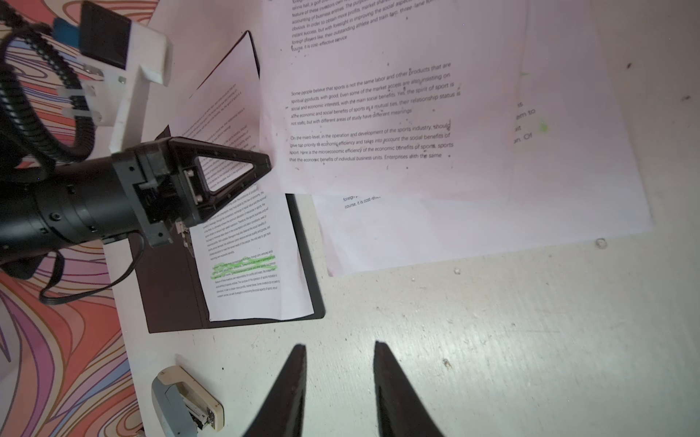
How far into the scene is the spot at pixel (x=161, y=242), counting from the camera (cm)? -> 18.1 centimeters
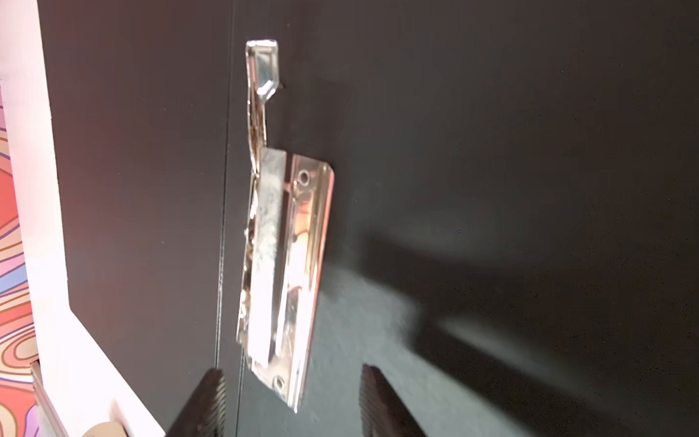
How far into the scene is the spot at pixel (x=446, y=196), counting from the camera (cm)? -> 9.5 centimeters
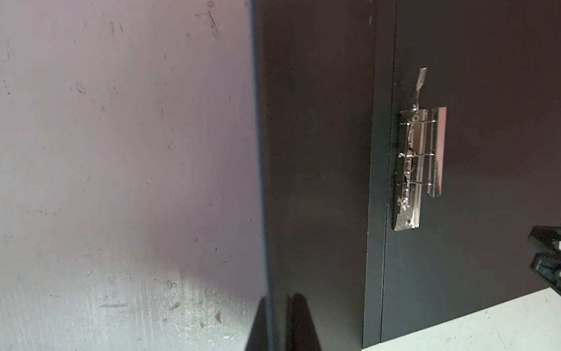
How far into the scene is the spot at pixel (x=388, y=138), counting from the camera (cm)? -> 27.4 centimeters
